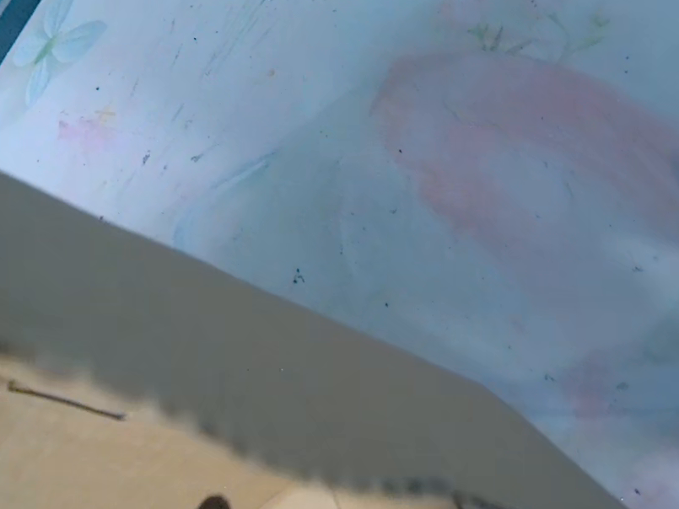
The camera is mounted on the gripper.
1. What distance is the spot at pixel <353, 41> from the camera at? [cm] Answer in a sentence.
The distance between the lens and the spot at pixel <353, 41> is 28.2 cm.
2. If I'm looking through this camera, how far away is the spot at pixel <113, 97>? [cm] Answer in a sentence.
The spot at pixel <113, 97> appears at a camera distance of 38.1 cm.
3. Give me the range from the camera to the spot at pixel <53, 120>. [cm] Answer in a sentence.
The estimated depth of the spot at pixel <53, 120> from the camera is 41.2 cm.
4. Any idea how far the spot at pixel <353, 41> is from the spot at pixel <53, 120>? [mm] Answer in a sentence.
distance from the spot at pixel <353, 41> to the spot at pixel <53, 120> is roughly 247 mm
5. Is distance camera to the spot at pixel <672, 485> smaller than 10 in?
Yes
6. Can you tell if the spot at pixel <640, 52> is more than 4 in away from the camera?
Yes
